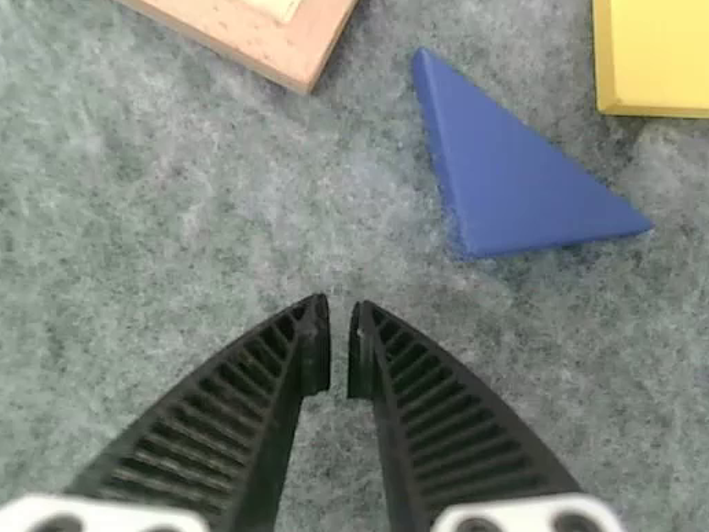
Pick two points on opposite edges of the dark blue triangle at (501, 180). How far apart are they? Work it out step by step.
Actual size: about 3.2 cm
Endpoints: (455, 242), (538, 133)
Size in pixels = sqrt((538 - 455)^2 + (242 - 133)^2) = 137 px
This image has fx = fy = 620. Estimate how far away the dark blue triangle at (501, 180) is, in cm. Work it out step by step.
Depth = focal length * actual size / size in pixels = 620 * 3.2 / 137 = 14.5 cm
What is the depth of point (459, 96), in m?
0.14
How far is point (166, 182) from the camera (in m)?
0.14
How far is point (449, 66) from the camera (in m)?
0.15
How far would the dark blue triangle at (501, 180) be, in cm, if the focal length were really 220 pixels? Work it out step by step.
Depth = focal length * actual size / size in pixels = 220 * 3.2 / 137 = 5.1 cm
